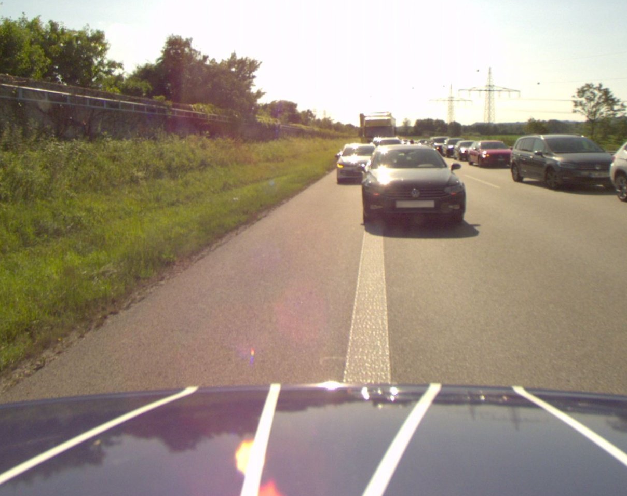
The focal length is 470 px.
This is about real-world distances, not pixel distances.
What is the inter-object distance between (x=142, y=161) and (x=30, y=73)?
12.0 ft

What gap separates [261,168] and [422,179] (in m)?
15.2

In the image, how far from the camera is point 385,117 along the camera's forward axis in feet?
125

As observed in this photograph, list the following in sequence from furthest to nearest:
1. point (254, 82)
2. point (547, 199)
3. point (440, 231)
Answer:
point (254, 82), point (547, 199), point (440, 231)

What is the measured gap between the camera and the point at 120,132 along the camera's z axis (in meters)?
13.8

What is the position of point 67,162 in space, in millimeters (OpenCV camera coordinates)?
(-5570, -1894, 10071)

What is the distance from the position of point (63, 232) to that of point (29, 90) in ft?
13.8

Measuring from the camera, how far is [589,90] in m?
59.2

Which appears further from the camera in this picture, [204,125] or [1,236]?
[204,125]

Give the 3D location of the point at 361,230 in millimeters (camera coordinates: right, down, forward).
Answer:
(833, -359, 8898)

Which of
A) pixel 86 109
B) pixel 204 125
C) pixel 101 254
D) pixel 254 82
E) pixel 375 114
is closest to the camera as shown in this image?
pixel 101 254

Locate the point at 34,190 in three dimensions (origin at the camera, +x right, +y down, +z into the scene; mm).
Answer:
(-5224, -1042, 8375)

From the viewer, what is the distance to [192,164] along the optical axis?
1559 centimetres

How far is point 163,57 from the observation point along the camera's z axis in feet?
72.6

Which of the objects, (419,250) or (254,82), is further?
(254,82)

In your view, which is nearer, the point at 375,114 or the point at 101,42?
the point at 101,42

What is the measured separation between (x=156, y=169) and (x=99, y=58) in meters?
5.09

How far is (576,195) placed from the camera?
13628 millimetres

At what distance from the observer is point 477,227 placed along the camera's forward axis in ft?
30.0

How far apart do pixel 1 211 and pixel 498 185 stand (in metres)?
14.7

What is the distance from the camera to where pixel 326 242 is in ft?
25.9

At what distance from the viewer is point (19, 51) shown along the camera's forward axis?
10.2m

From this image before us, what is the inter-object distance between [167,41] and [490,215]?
18.3 meters
